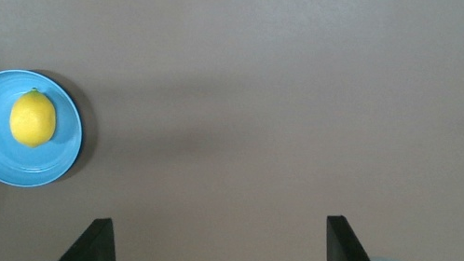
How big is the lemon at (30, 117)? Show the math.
True size: about 7.6 cm
Opposite edges: (15, 102), (50, 137)
Apparent size = sqrt((50 - 15)^2 + (137 - 102)^2) = 49 px
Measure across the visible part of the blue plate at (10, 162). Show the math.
True size: about 19.7 cm
Opposite edges: (21, 70), (21, 185)
Apparent size = 185 - 70 = 115 px
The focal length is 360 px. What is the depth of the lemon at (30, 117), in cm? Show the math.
Distance = focal length * true size / apparent size = 360 * 7.6 / 49 = 55.8 cm
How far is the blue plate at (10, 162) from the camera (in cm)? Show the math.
Distance = focal length * true size / apparent size = 360 * 19.7 / 115 = 61.7 cm
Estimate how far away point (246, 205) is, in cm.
63.3
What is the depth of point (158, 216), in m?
0.637
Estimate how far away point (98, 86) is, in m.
0.603
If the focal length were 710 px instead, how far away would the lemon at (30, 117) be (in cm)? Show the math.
Distance = focal length * true size / apparent size = 710 * 7.6 / 49 = 110.1 cm
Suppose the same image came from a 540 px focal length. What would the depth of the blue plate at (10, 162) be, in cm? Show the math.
Distance = focal length * true size / apparent size = 540 * 19.7 / 115 = 92.5 cm
